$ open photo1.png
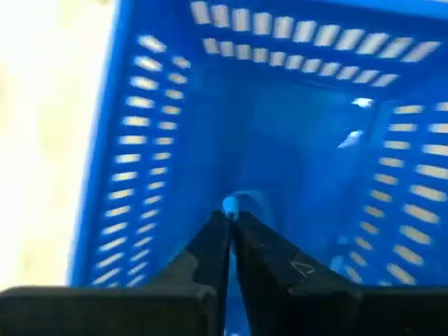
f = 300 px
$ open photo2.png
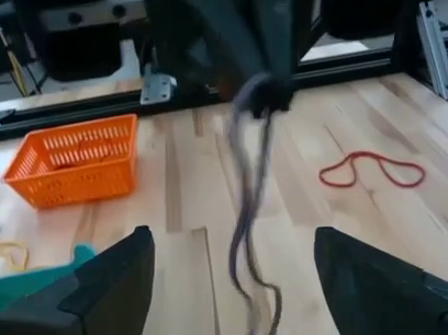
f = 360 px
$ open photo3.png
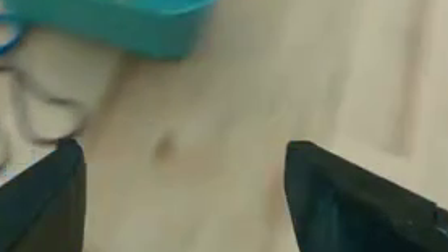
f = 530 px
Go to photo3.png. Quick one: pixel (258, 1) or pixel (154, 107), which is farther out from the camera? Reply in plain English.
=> That's pixel (258, 1).
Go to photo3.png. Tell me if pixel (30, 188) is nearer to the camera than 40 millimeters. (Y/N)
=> N.
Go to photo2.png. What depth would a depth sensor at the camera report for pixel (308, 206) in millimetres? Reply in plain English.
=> Approximately 381 millimeters.
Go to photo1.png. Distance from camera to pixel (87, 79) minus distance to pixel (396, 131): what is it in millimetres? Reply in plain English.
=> By about 26 millimeters.
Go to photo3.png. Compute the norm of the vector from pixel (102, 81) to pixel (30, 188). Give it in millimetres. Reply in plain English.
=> Approximately 237 millimeters.
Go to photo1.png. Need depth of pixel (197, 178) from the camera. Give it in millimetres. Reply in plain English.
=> Its depth is about 147 millimeters.
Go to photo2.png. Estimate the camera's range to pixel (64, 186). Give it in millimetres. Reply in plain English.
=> Roughly 404 millimeters.
